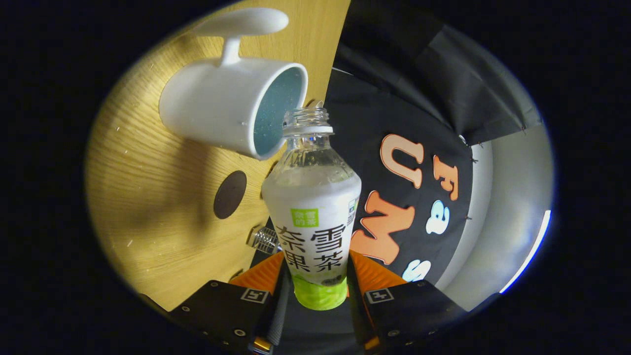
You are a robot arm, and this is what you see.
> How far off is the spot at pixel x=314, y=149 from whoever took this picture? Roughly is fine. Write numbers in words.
Nine centimetres
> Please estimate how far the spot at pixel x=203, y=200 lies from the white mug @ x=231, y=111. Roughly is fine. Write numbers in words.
Fifteen centimetres
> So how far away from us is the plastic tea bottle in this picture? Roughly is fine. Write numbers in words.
Eight centimetres
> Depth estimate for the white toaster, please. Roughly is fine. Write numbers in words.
Can't see any white toaster
